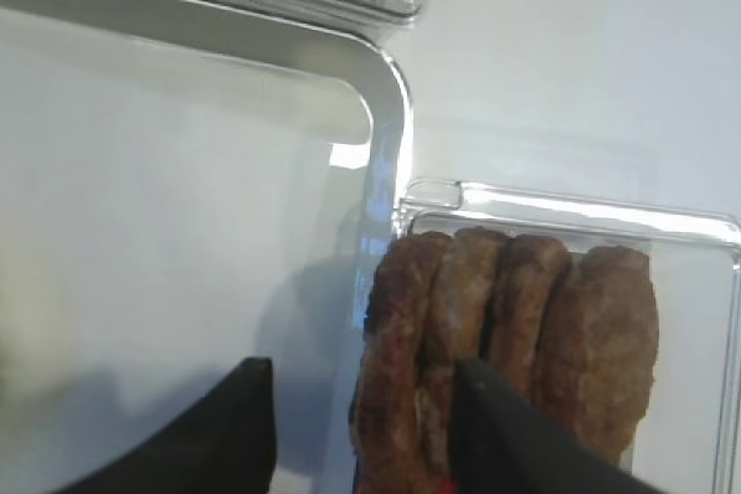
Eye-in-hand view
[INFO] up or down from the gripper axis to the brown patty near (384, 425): Down.
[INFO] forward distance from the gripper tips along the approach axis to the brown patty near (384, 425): 37 millimetres.
